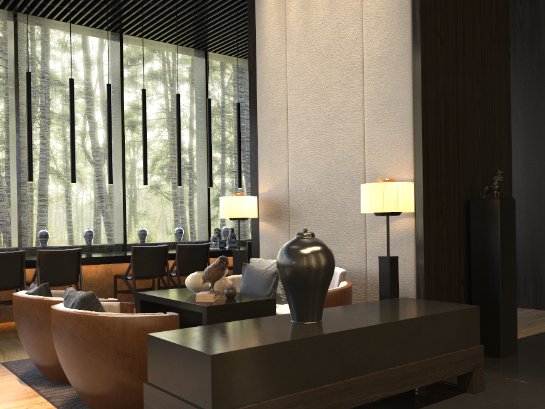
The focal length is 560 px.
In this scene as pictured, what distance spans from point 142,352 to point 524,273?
5226 mm

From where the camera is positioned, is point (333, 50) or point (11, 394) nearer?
point (11, 394)

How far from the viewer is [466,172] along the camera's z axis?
4.47m

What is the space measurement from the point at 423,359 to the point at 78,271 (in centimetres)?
405

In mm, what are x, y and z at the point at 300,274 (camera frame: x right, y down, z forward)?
(143, 355, 2804)

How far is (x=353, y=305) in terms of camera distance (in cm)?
347

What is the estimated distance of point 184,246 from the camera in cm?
659

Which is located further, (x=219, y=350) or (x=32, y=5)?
(x=32, y=5)

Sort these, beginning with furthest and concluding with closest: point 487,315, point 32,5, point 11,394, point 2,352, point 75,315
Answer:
point 32,5 → point 2,352 → point 487,315 → point 11,394 → point 75,315

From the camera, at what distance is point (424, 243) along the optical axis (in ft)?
13.5

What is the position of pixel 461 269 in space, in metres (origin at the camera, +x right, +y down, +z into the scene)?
(1.48, 0.51, 4.39)

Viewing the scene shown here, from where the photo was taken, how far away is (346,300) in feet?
13.3

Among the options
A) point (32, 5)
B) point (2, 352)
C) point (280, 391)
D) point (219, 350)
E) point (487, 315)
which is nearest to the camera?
point (219, 350)

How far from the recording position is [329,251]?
114 inches

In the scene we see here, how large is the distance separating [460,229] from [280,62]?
2350 millimetres

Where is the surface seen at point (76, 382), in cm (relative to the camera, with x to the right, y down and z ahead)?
(-107, 97, 296)

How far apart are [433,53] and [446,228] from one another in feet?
4.32

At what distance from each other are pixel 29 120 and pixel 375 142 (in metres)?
4.08

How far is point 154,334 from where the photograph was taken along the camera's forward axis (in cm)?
262

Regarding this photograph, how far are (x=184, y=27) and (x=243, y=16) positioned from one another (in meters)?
1.00

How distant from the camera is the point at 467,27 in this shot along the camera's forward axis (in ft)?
14.9

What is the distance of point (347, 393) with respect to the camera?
8.66 ft

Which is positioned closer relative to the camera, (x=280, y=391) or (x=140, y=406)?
(x=280, y=391)
